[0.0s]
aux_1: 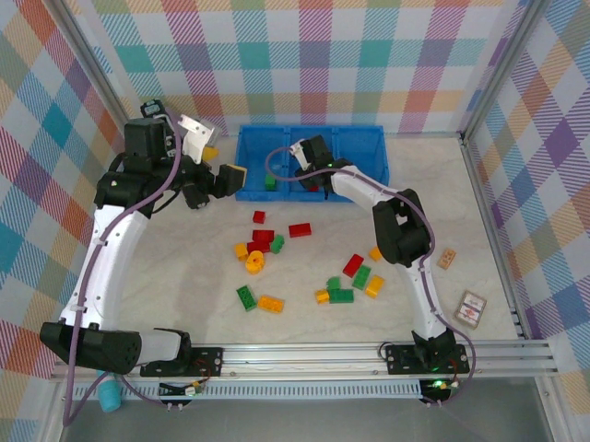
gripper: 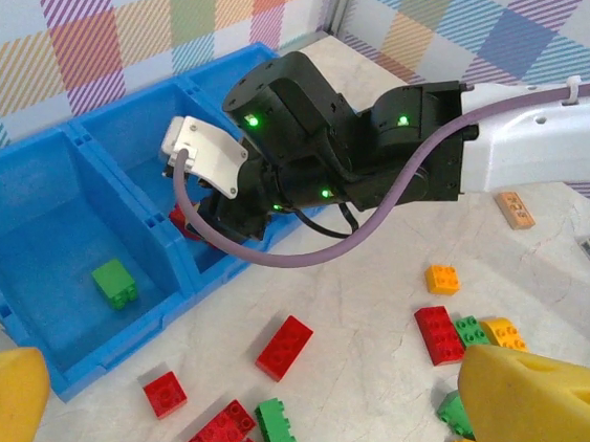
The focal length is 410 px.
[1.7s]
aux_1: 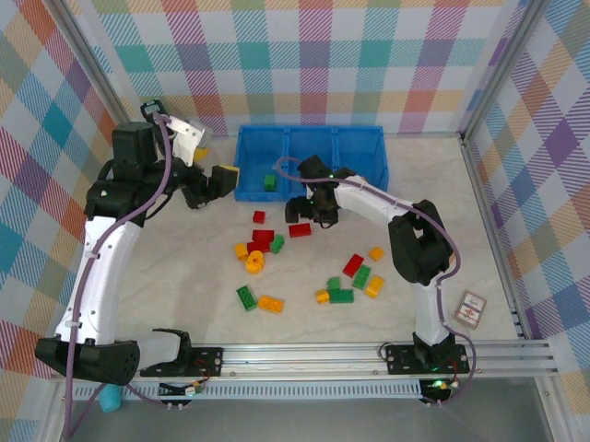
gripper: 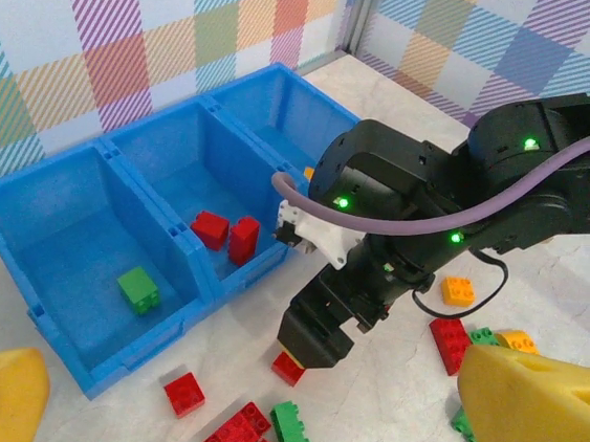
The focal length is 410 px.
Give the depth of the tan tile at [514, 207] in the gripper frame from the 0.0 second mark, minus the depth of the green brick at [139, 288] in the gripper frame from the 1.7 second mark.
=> 14.5 centimeters.
